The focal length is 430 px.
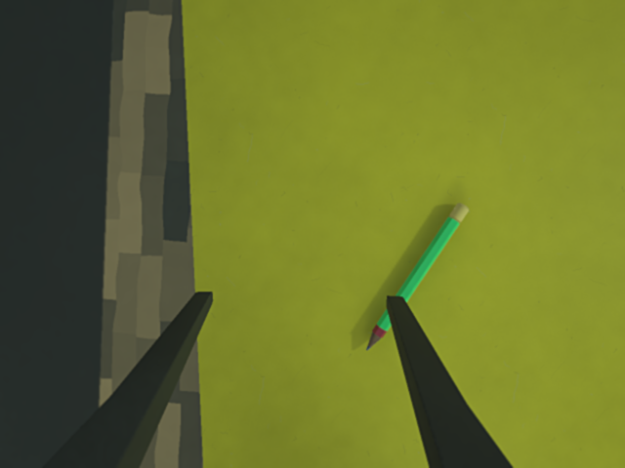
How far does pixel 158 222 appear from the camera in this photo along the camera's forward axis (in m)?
0.29

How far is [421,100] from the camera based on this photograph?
0.27 m

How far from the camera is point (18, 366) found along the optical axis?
123.8 centimetres

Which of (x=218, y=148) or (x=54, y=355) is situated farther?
(x=54, y=355)

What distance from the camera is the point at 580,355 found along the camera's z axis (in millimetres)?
260

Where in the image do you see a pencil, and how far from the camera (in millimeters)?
[421,267], 262 millimeters

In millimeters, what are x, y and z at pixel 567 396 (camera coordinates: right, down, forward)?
(156, 99, 261)

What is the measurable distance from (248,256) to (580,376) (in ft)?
0.72

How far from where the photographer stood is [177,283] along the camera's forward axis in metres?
0.29

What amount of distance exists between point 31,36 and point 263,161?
4.386 ft

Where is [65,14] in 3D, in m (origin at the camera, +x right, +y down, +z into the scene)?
(-0.705, -0.630, 1.222)

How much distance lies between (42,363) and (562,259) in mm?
1390

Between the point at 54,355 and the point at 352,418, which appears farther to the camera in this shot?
the point at 54,355

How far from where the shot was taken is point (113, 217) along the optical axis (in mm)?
291

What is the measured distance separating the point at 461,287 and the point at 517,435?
9.7 centimetres

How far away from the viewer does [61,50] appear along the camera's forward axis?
1.22m

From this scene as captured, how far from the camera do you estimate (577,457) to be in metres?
0.26
